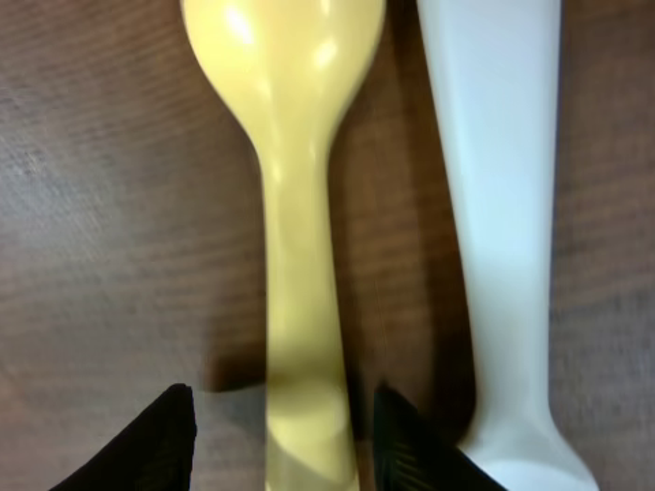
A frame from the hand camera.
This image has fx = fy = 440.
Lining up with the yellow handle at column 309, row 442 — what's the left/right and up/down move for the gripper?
Right by 0.6 cm, down by 0.5 cm.
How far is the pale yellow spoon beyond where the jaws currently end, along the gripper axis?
0.9 cm.
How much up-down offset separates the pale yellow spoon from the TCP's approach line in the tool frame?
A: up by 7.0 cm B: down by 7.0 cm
A: up by 7.0 cm
